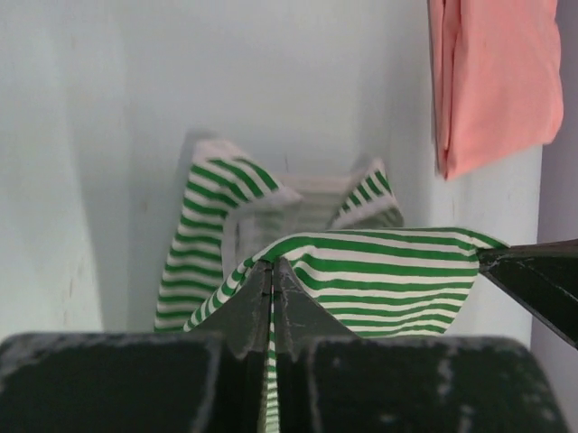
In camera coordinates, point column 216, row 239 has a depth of 23.7 centimetres.
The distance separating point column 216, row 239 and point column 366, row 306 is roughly 9.8 centimetres.
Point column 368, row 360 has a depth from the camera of 3.3 centimetres.
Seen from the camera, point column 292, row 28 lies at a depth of 26.6 centimetres.
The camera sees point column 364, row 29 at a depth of 31.1 centimetres.
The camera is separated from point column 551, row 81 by 45.7 centimetres.
